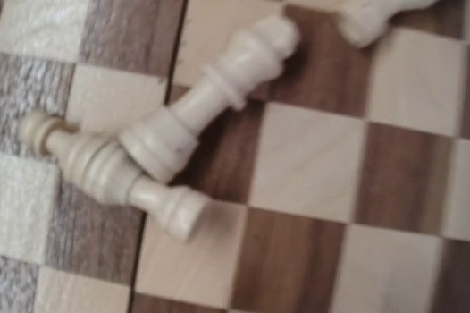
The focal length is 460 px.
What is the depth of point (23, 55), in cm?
13.3
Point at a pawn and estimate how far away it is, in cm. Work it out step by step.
Pixel: (94, 163)
Edge pixels: (95, 197), (124, 150)
Size in pixels = √((124 - 95)² + (197 - 150)²) = 55 px
Real size ≈ 1.4 cm
Distance = focal length · real size / size in pixels = 460 · 1.4 / 55 = 11.7 cm
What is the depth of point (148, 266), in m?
0.13
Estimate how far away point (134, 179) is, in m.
0.11
